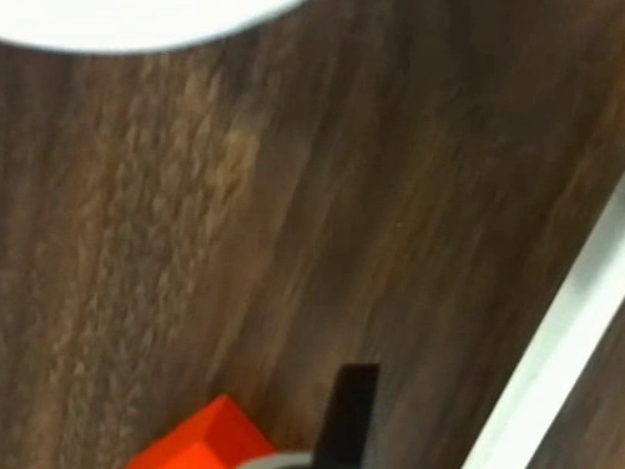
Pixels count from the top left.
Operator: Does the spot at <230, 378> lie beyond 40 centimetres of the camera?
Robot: nope
